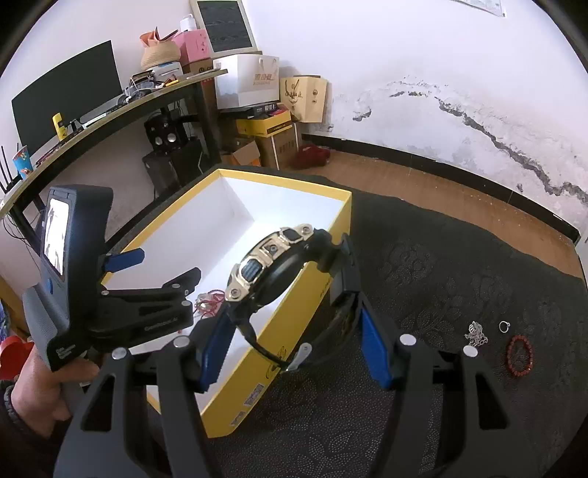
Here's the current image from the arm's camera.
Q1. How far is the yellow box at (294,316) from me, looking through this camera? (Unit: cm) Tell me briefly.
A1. Maybe 20.9 cm.

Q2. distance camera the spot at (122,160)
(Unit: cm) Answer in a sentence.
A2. It's 96.6 cm away.

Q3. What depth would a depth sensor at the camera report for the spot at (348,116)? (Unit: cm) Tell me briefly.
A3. Looks like 139.1 cm.

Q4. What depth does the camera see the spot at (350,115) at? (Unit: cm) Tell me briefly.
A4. Around 137.8 cm.

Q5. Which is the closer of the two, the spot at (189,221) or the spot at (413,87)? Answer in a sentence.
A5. The spot at (189,221) is closer to the camera.

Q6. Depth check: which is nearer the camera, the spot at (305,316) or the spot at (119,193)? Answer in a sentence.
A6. I'd say the spot at (305,316).

